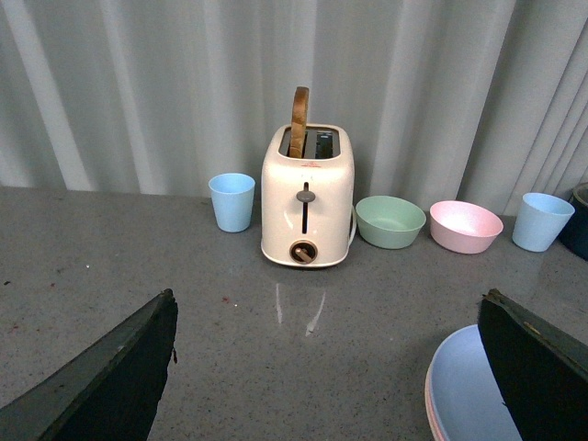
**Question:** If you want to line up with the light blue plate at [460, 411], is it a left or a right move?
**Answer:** right

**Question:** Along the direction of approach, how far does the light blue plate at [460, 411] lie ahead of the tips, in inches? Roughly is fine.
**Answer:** 6

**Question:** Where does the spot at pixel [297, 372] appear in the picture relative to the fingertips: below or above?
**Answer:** below

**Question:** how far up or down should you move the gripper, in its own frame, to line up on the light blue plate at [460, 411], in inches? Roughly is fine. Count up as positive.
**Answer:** -11

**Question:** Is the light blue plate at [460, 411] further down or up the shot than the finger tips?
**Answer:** down

